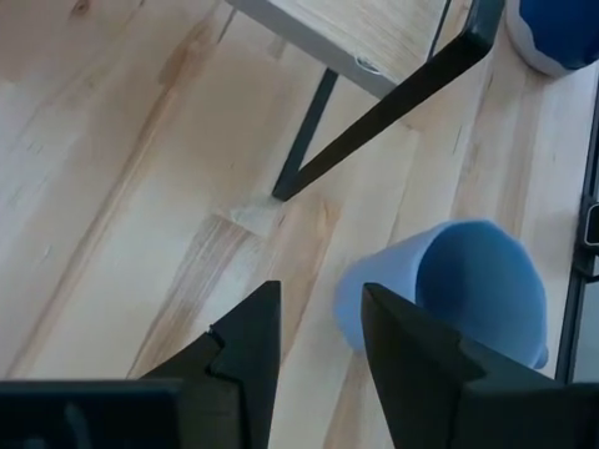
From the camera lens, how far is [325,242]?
0.931 ft

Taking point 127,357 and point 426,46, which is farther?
point 127,357

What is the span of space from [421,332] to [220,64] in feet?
0.86

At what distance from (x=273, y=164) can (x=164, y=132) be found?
0.250 ft

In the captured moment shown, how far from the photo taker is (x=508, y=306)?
22.8 cm

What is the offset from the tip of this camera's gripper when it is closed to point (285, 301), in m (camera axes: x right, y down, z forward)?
(-0.016, 0.031, 0.157)

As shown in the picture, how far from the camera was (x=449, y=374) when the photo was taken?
61 millimetres

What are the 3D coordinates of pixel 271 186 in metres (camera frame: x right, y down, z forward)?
(-0.020, -0.026, 0.281)

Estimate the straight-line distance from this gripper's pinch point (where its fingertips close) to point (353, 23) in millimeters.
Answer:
102

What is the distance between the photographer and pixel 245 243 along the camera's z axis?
267 mm

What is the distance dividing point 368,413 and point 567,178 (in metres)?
0.30

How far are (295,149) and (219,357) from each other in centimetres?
24.1

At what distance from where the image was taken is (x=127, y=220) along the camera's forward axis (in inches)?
9.54

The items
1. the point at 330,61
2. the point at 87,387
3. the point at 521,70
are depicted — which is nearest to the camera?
the point at 87,387

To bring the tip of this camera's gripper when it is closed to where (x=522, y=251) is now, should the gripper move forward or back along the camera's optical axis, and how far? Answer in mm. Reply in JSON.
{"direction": "forward", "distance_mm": 106}

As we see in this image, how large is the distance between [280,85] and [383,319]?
248mm

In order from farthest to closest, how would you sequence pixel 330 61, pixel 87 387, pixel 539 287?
pixel 539 287, pixel 330 61, pixel 87 387

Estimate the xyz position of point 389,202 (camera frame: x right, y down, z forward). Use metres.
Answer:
(0.068, -0.016, 0.309)

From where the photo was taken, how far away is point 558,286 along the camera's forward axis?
0.36 meters

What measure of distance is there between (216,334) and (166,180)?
20.1 cm

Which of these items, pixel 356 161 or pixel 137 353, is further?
pixel 356 161

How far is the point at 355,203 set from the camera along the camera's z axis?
298 mm

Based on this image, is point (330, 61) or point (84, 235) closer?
point (330, 61)

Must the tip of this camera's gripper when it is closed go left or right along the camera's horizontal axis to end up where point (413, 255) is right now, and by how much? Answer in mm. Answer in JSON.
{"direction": "right", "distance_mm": 48}

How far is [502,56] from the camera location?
1.271 ft

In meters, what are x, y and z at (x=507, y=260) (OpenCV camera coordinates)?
(0.114, 0.020, 0.224)

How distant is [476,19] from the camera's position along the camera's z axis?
0.12m
